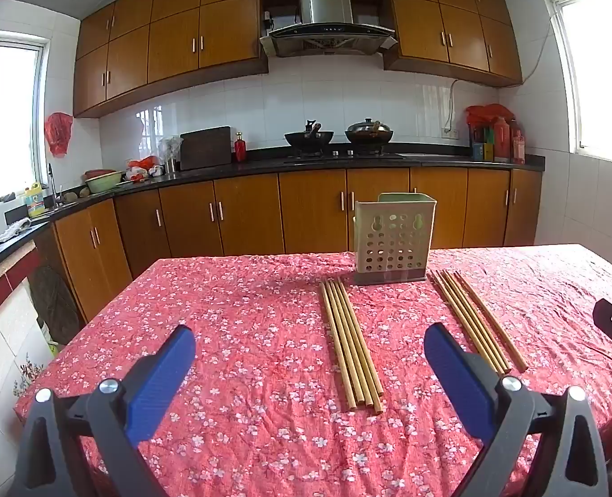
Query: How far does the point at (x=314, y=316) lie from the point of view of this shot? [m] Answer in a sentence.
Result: The point at (x=314, y=316) appears at a camera distance of 0.38 metres.
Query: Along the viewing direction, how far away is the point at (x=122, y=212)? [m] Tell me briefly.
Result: The point at (x=122, y=212) is at a depth of 1.54 metres.
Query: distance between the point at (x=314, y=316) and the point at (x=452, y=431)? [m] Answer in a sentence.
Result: The distance of the point at (x=314, y=316) from the point at (x=452, y=431) is about 0.24 metres.
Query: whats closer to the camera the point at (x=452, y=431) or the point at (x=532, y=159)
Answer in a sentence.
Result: Weighing the point at (x=452, y=431) against the point at (x=532, y=159) for camera distance, the nearer is the point at (x=452, y=431).
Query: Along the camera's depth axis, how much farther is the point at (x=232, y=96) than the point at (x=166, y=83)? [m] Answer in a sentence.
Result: The depth gap between the point at (x=166, y=83) and the farther point at (x=232, y=96) is 0.30 metres.
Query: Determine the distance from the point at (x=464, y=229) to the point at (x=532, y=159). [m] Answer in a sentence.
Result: The distance from the point at (x=464, y=229) to the point at (x=532, y=159) is 0.91 metres.
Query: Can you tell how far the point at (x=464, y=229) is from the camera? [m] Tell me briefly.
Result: The point at (x=464, y=229) sits 1.59 metres from the camera.
